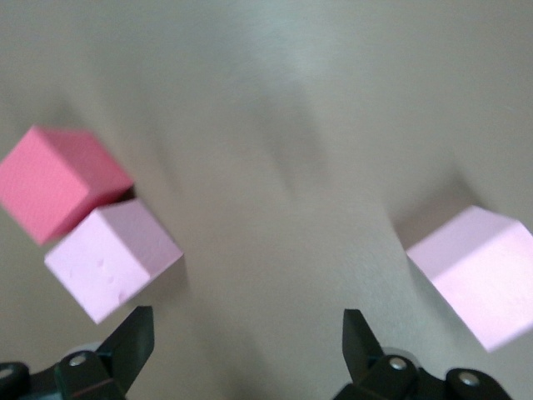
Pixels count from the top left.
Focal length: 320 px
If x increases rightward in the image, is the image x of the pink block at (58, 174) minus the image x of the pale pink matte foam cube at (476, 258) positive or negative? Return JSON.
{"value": "negative"}

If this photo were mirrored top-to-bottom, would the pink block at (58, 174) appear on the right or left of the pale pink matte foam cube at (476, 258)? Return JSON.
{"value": "left"}

